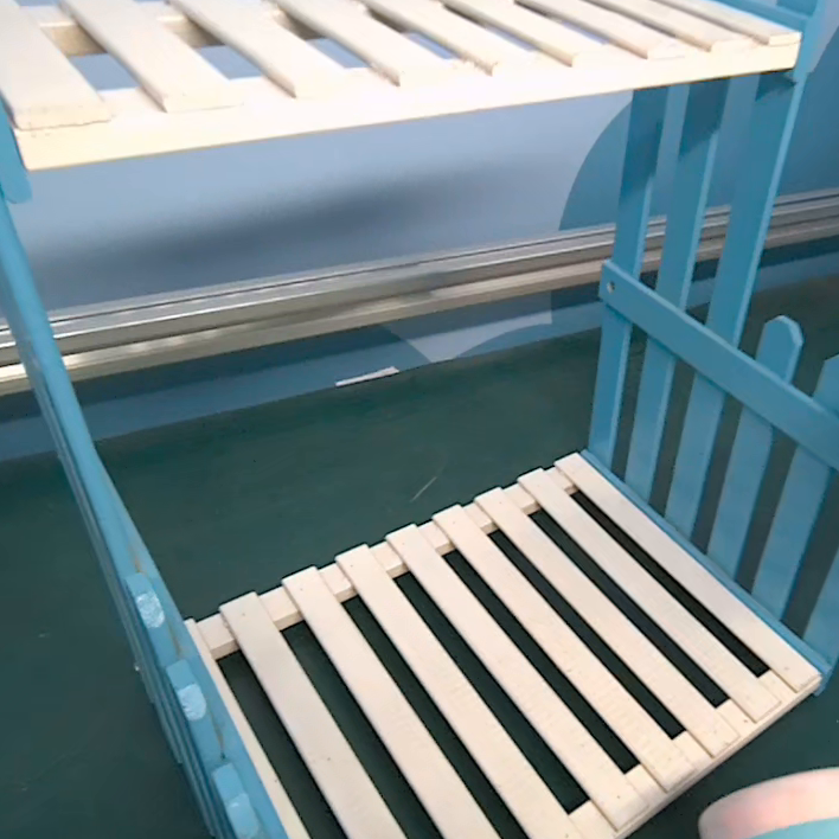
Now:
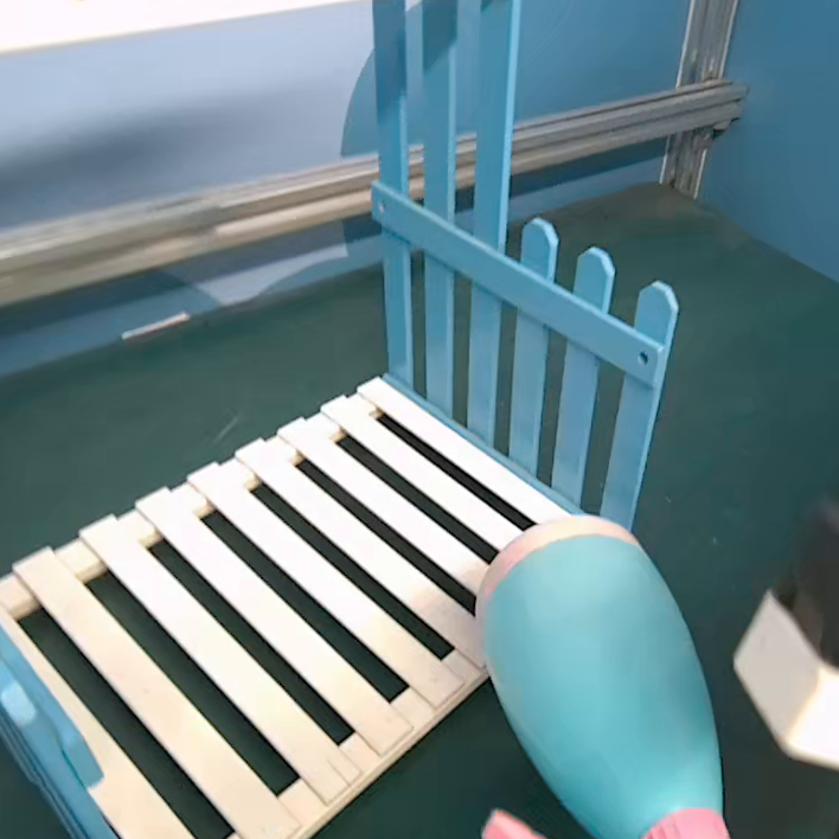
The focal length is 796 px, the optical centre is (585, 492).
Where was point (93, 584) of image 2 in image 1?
[287, 633]
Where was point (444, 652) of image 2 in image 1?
[628, 765]
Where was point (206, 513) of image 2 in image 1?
[400, 574]
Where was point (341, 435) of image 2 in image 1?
[536, 509]
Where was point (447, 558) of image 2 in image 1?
[635, 658]
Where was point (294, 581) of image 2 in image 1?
[478, 660]
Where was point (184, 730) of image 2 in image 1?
[360, 809]
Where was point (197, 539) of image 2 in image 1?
[388, 600]
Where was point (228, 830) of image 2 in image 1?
out of view
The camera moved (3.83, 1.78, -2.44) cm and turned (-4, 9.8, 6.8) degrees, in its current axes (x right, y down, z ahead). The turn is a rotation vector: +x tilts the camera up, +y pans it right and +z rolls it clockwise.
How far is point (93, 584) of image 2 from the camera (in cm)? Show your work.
Same point in image 1: (287, 633)
Lens distortion: small, but non-square pixels can throw off triangulation
Depth by eye ≈ 39.8 cm
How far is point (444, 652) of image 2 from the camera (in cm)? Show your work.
Same point in image 1: (628, 765)
Lens distortion: small, but non-square pixels can throw off triangulation
Depth by eye ≈ 39.5 cm
